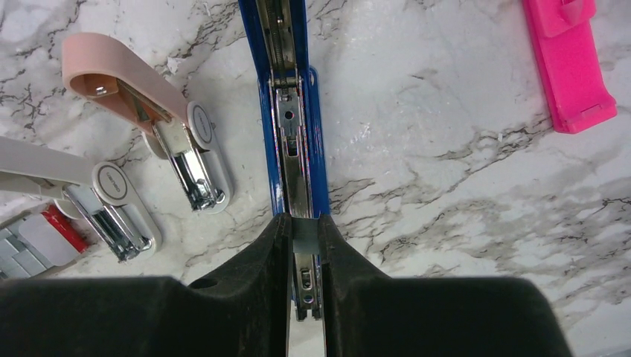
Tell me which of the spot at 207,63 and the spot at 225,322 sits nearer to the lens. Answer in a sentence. The spot at 225,322 is closest.
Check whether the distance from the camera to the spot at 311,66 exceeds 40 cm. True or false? False
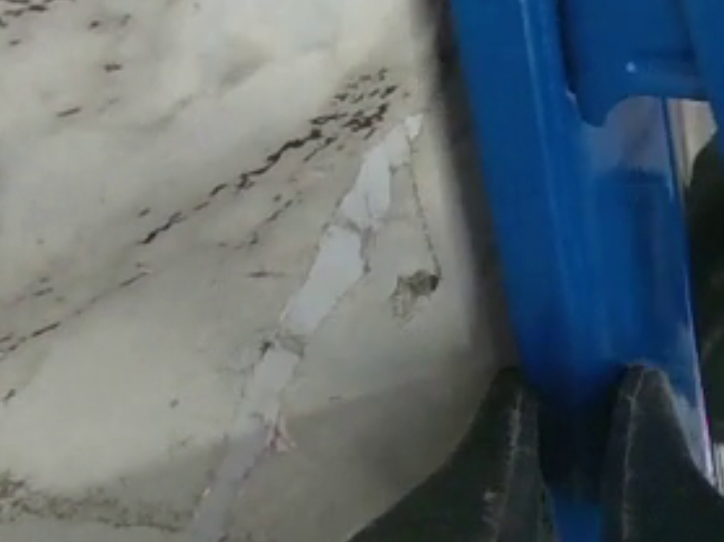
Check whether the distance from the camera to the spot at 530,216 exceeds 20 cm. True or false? False
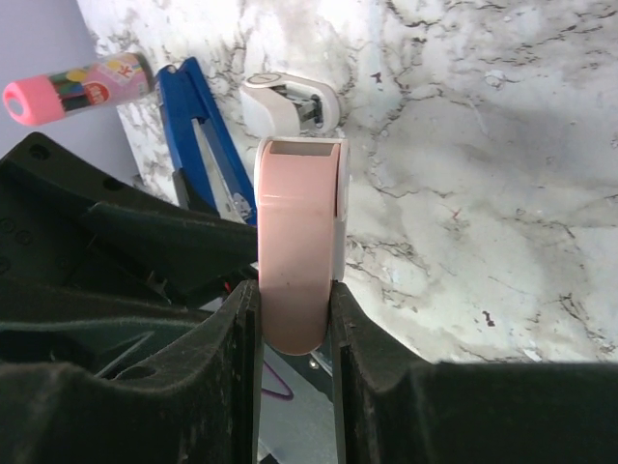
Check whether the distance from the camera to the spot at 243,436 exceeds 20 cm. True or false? False
